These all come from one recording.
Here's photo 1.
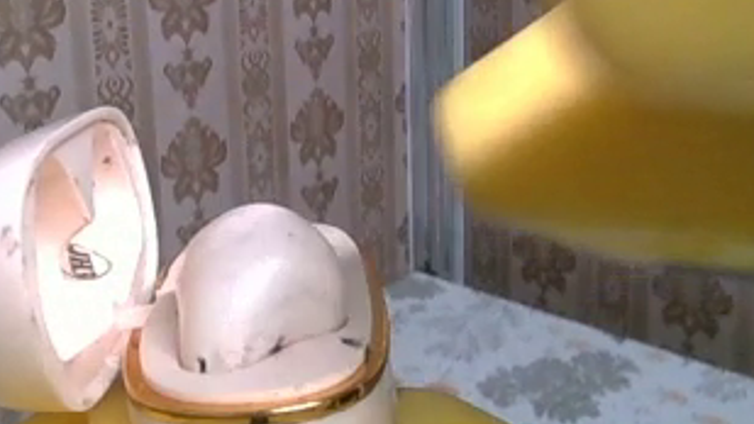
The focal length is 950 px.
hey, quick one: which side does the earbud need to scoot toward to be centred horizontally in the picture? right
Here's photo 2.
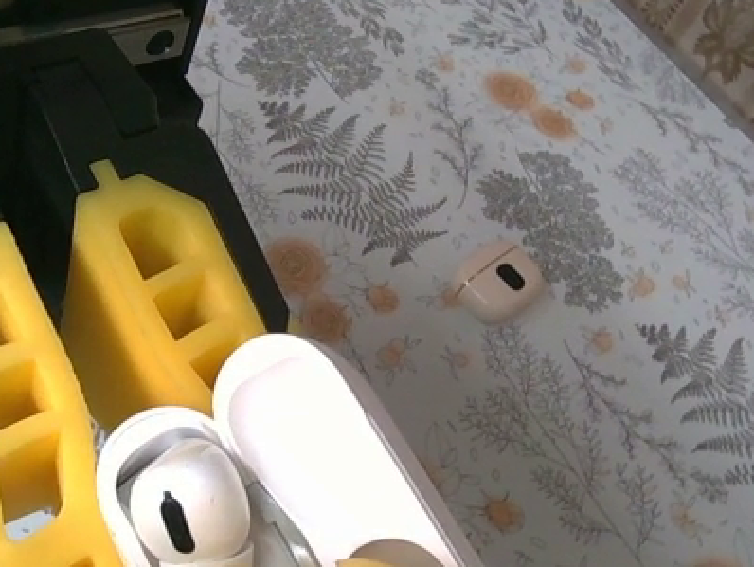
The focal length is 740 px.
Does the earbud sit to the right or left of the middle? left
